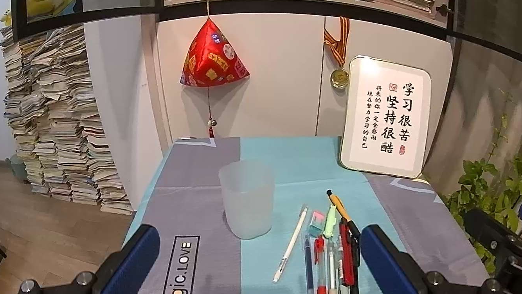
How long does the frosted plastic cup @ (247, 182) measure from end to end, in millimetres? about 112 mm
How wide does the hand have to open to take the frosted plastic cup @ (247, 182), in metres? about 0.07 m
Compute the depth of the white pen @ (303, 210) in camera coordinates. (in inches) about 15 in
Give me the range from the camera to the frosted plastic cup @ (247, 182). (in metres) about 0.34 m
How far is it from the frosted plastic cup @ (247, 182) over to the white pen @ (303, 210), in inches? about 5 in
